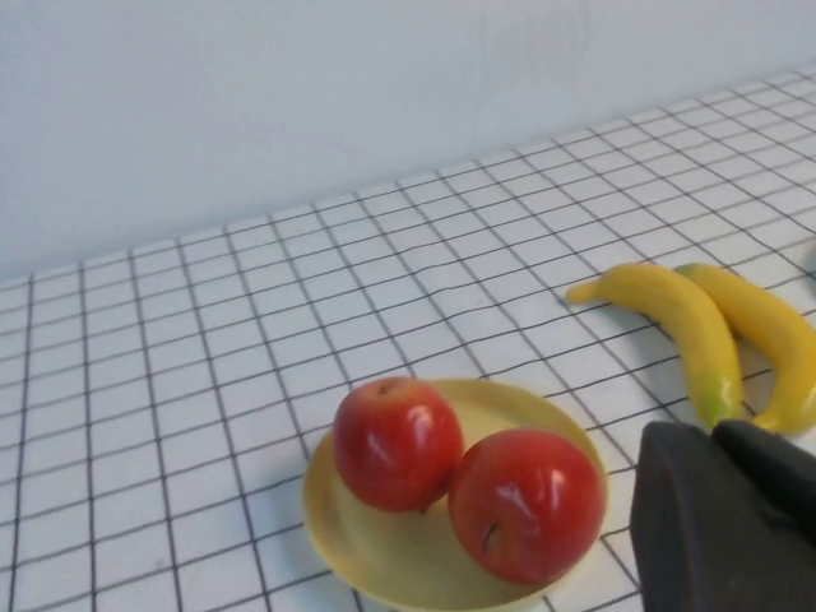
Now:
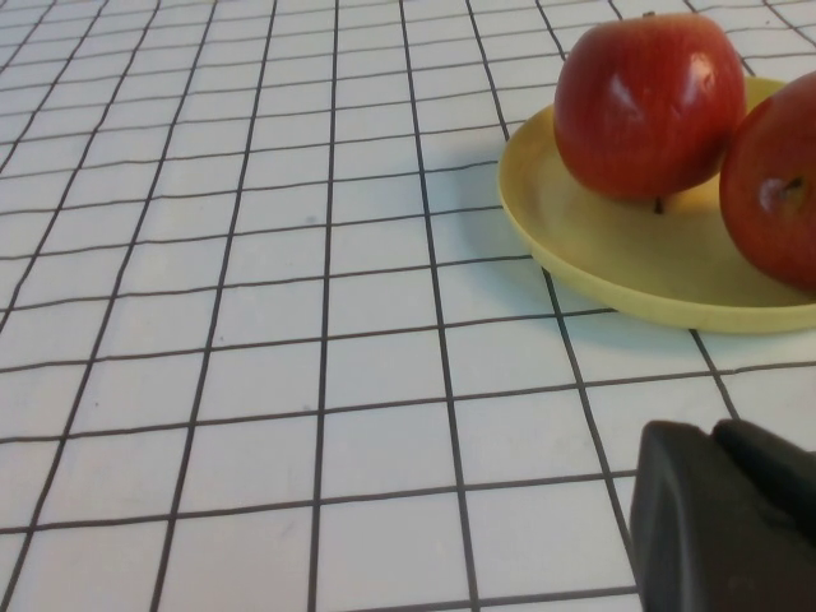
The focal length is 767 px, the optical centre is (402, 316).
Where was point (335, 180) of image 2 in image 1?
[173, 517]
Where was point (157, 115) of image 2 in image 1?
[0, 472]
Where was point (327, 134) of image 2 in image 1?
[156, 467]
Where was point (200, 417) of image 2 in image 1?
out of view
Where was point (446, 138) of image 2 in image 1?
[259, 455]
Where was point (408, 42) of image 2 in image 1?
[211, 355]
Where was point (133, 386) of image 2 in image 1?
out of view
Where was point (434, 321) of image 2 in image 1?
out of view
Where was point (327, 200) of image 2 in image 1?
[169, 540]
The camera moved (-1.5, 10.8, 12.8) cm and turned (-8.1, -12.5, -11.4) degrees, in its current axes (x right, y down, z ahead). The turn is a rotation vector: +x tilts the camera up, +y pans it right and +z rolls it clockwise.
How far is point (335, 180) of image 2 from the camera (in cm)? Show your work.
Match in image 1: (173, 517)
Lens distortion: small
With the camera's turn undone = (173, 517) rotated by (8.1, 12.5, 11.4) degrees = (327, 369)
Parallax in y = 369 - 180 = 189 px
Pixels from centre = 369 - 316 = 53 px
Depth = (focal length * move down - pixels from centre * move ahead) / parallax = (767 * 10.8 - 53 * 12.8) / 189 = (8283.6 - 678.4) / 189 = 7605.2 / 189 = 40.2 cm
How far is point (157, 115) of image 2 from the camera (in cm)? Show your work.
Match in image 1: (0, 472)
Lens distortion: small
With the camera's turn undone = (0, 472) rotated by (8.1, 12.5, 11.4) degrees = (187, 295)
Parallax in y = 295 - 115 = 180 px
Pixels from centre = 295 - 316 = -21 px
Depth = (focal length * move down - pixels from centre * move ahead) / parallax = (767 * 10.8 - (-21) * 12.8) / 180 = (8283.6 - (-268.8)) / 180 = 8552.4 / 180 = 47.5 cm
